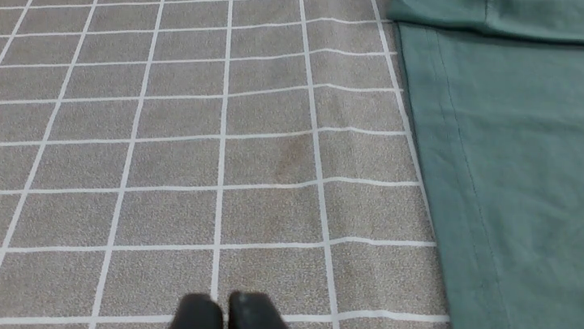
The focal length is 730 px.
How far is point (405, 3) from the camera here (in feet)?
1.517

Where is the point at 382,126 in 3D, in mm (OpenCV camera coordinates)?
(46, -20, 385)

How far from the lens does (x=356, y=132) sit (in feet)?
1.251

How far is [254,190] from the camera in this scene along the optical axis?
34.7 centimetres

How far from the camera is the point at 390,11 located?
18.23 inches

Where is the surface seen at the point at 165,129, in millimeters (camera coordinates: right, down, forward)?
(-67, -19, 385)

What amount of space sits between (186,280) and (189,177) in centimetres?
6.6

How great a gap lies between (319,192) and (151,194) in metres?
0.080

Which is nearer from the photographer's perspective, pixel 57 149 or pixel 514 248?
pixel 514 248

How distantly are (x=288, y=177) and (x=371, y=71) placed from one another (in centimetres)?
10.4

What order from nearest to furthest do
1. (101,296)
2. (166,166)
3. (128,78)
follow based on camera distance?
(101,296) < (166,166) < (128,78)

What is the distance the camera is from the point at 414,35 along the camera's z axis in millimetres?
447

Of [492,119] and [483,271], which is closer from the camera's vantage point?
[483,271]

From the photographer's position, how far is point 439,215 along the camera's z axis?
0.333 metres

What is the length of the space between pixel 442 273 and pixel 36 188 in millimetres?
193

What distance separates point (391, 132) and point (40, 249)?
18.2cm

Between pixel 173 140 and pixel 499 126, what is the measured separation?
16.4 cm

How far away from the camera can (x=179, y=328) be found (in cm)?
9.7

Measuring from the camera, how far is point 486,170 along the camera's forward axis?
1.165ft

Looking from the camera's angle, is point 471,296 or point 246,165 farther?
point 246,165

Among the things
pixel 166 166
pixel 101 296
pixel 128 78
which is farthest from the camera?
pixel 128 78

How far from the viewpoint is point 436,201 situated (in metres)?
0.340

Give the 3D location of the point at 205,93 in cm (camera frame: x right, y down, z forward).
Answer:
(-4.9, -4.0, 41.0)
